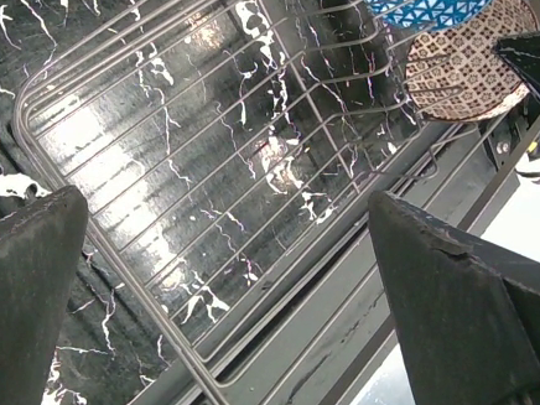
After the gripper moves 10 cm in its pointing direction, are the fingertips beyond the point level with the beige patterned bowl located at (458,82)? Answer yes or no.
No.
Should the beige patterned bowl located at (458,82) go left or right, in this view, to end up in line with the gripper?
Left.
